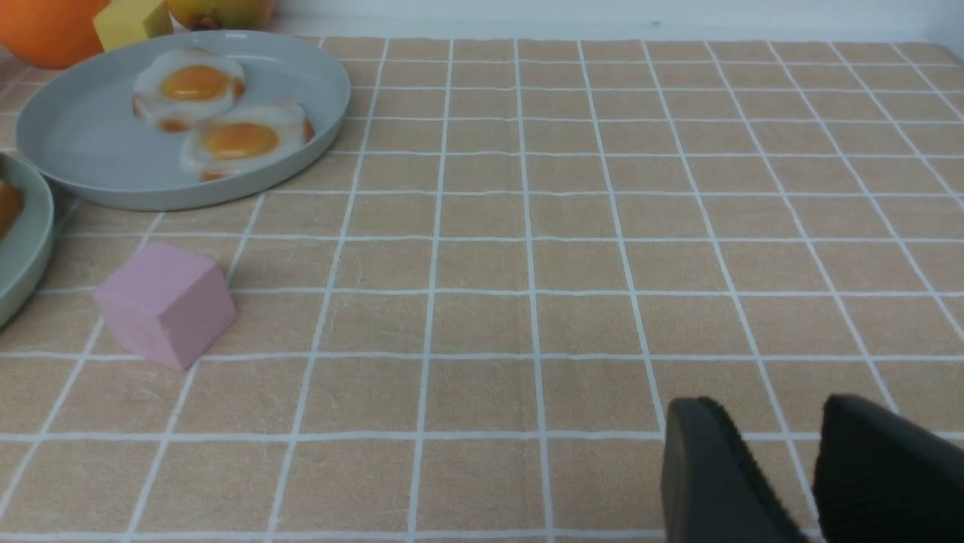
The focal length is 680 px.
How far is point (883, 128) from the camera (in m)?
0.437
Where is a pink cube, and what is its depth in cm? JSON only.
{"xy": [166, 303], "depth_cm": 26.5}
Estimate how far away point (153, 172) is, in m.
0.380
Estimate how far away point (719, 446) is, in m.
0.094
